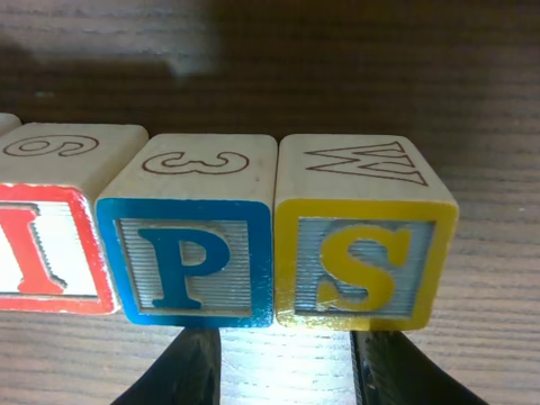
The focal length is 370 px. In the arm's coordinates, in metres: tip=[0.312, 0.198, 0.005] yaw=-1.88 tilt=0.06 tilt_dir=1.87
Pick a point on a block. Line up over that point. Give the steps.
Block: at (367, 209)
Where the gripper would land: (277, 294)
Offset right in the image ≈ 0.016 m
Offset up in the image ≈ 0.046 m
Image right, in the arm's axes = (cos(yaw), sin(yaw)) = (cos(-1.88), sin(-1.88)) = (-0.304, -0.953)
Image up, in the arm's axes = (-sin(yaw), cos(yaw)) = (0.953, -0.304)
Move = offset right × image right + offset up × image up = 0.016 × (-0.304, -0.953) + 0.046 × (0.953, -0.304) = (0.039, -0.029) m
Target = tip + move = (0.312, 0.198) + (0.039, -0.029) = (0.351, 0.169) m
Length of the move = √(0.039² + (-0.029)²) = 0.049 m
Lined up already (within 0.02 m)? 0.049 ≥ 0.02, so no
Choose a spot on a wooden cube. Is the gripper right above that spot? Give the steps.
Wooden cube: at (10, 196)
Where the gripper would land: (277, 294)
Offset right in the image ≈ -0.042 m
Offset up in the image ≈ 0.047 m
Image right, in the arm's axes = (cos(yaw), sin(yaw)) = (cos(-1.88), sin(-1.88)) = (-0.304, -0.953)
Image up, in the arm's axes = (-sin(yaw), cos(yaw)) = (0.953, -0.304)
Move = offset right × image right + offset up × image up = -0.042 × (-0.304, -0.953) + 0.047 × (0.953, -0.304) = (0.058, 0.026) m
Target = tip + move = (0.312, 0.198) + (0.058, 0.026) = (0.370, 0.224) m
Length of the move = √(0.058² + 0.026²) = 0.064 m
Lined up (within 0.02 m)? 0.064 ≥ 0.02, so no
